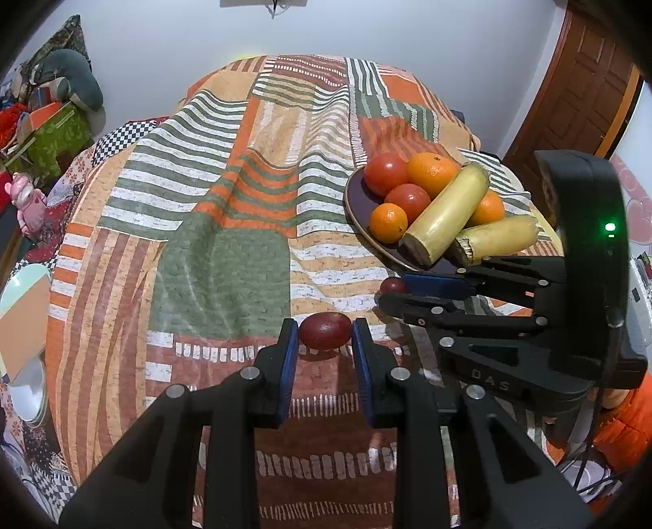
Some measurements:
> Does the point at (208,150) lie farther from the camera than the point at (373,327)? Write 1 for yes and 0 for no.
1
> Does the point at (296,299) lie farther from the camera than the point at (312,173)? Write 1 for yes and 0 for no.
0
> Does the point at (304,201) lie farther from the camera than the point at (135,287)? Write 1 for yes and 0 for no.
1
> What's the distance from my viewpoint to the point at (399,267)? Use cm.
20.4
> how far the point at (399,267) from the point at (135,287)
Use cm.
22.6
> Distance of the point at (373,327) relative to the point at (296,299)? Use cm.
5.7
